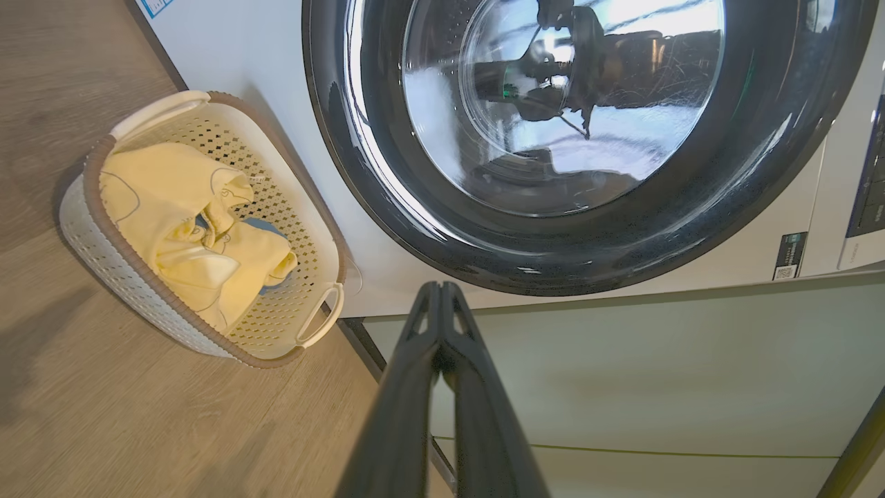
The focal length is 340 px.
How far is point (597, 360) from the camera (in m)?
0.52
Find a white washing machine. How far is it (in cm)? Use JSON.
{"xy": [563, 149], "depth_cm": 38.4}
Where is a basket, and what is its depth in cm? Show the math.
Location: (201, 120)
Edge pixels: (132, 307), (299, 161)
Size in the image = sqrt((299 - 132)^2 + (307 - 161)^2) = 222 px
Physical size ≈ 24.7 cm
Distance from the camera = focal length * physical size / size in the image = 340 * 24.7 / 222 = 37.8 cm
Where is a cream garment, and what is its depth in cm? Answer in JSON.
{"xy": [167, 185], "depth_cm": 34.1}
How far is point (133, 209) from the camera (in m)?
0.31
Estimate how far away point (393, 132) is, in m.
0.41
